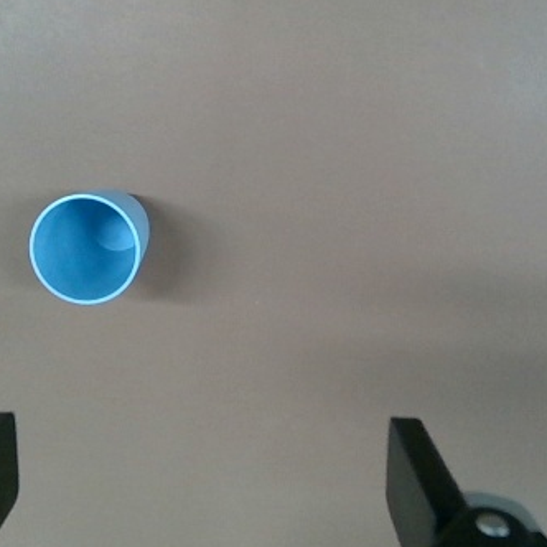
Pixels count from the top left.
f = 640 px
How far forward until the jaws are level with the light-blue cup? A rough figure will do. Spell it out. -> Thirty-seven centimetres
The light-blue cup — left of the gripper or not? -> Yes
